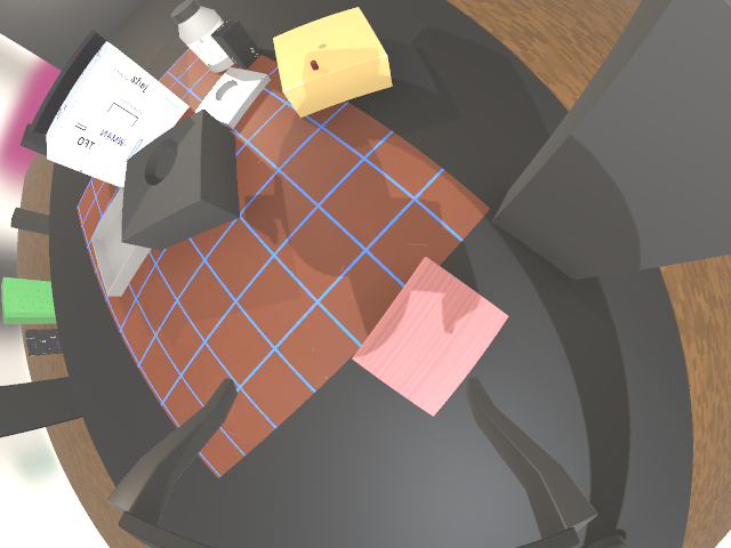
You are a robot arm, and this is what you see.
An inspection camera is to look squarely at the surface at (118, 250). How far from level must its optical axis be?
Around 90 deg.
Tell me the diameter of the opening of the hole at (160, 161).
Around 4.4 cm.
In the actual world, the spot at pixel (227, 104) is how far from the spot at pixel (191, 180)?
Around 11.5 cm.
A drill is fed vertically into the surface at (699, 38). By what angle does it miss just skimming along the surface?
Around 0 deg.
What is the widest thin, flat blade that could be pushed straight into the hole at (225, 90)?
Around 2.9 cm.
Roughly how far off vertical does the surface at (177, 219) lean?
Around 0 deg.
